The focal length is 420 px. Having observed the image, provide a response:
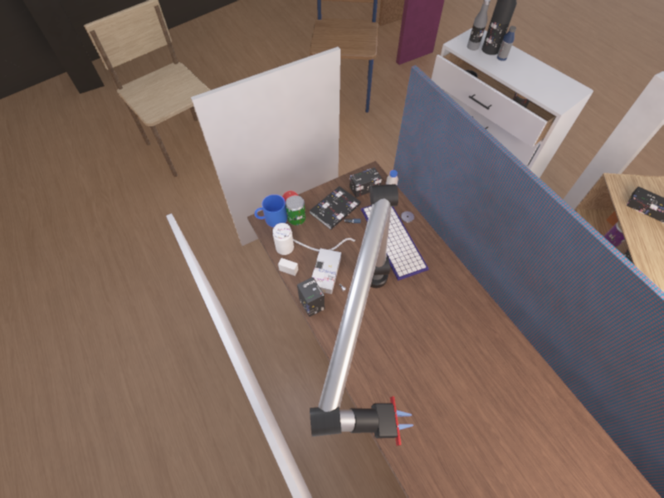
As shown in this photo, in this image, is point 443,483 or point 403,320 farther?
point 403,320

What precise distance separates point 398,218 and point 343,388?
2.753ft

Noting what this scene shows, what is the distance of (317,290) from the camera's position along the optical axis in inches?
56.56

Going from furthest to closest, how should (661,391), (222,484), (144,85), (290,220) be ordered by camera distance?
(144,85), (222,484), (290,220), (661,391)

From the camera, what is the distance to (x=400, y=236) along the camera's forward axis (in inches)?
66.07

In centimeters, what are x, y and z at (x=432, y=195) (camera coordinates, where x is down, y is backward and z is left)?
(-23.6, -185.8, -44.1)

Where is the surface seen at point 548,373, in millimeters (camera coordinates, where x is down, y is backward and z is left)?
(415, -1410, -723)

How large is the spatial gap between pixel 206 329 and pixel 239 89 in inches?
48.49

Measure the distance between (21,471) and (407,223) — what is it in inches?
79.71

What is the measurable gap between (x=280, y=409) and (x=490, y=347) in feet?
3.469

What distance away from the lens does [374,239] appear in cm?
121.1

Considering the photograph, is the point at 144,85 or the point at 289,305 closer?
the point at 289,305

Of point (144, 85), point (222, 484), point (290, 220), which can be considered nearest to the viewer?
point (290, 220)

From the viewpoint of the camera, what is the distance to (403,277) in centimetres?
158.7

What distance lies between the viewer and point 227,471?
1876 mm

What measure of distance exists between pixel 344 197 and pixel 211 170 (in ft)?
4.528

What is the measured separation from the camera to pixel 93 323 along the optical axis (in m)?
2.246

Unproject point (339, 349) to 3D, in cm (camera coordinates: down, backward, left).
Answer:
(26.4, -111.1, -2.1)

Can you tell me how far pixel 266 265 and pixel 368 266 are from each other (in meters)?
1.339

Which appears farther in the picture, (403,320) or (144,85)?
(144,85)

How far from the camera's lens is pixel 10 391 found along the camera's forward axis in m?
2.060

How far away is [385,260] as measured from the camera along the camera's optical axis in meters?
1.484

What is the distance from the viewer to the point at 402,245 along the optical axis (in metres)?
1.658
